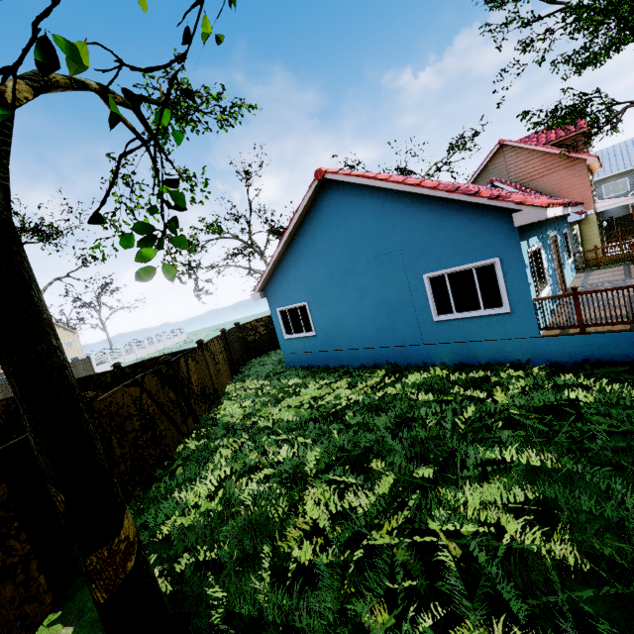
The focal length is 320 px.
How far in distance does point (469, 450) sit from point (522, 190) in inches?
702

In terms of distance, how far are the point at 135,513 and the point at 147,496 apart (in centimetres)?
33

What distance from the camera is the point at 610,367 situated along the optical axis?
6785 mm

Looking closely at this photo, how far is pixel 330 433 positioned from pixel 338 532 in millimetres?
2901

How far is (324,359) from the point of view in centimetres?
1293

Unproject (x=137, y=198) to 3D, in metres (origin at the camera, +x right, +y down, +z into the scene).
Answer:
(-3.68, -2.42, 6.48)

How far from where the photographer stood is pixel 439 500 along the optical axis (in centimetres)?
487

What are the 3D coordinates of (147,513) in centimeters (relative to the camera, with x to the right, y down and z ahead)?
(-330, 382, 616)

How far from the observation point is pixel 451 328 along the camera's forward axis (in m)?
9.09

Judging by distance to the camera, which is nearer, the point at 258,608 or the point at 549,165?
the point at 258,608

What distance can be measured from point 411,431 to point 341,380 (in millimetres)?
4822

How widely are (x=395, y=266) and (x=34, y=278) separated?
8.59 m

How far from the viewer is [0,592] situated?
393cm

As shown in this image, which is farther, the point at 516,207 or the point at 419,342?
the point at 419,342

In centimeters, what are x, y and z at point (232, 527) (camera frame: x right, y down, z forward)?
(-130, 323, 487)

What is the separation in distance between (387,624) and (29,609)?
466cm

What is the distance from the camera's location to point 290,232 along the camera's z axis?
12.0 metres

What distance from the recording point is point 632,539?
10.1ft

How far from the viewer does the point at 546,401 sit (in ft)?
20.2

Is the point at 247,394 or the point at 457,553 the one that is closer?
the point at 457,553

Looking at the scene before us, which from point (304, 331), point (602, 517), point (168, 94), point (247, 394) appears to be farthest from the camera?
point (304, 331)

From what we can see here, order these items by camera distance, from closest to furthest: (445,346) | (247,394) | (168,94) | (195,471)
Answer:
1. (168,94)
2. (195,471)
3. (445,346)
4. (247,394)

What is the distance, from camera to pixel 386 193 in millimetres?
9352
